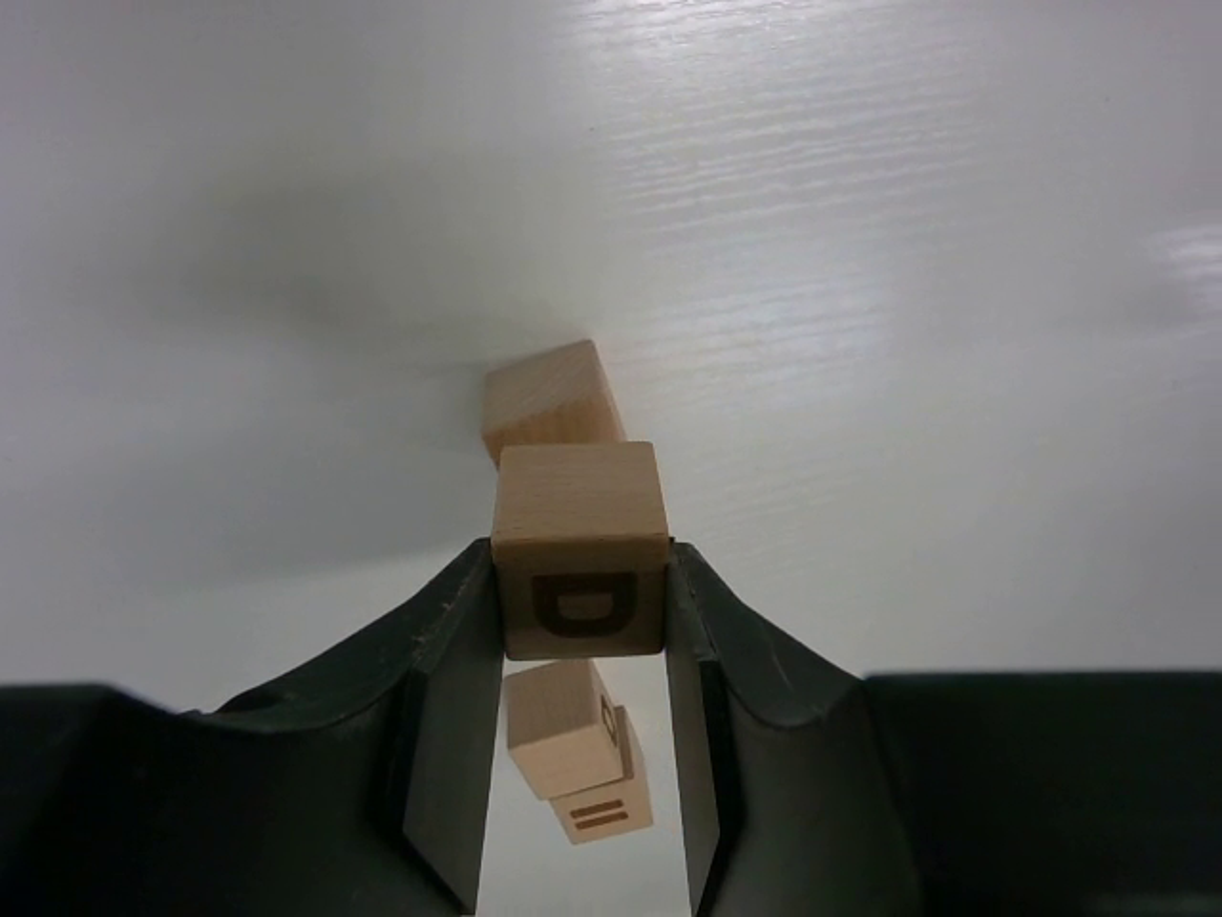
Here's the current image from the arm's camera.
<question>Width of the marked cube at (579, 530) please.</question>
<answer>1.2 in</answer>
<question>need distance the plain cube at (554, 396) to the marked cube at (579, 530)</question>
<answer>1.7 in</answer>
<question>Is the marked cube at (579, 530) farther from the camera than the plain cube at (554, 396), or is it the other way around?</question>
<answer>the plain cube</answer>
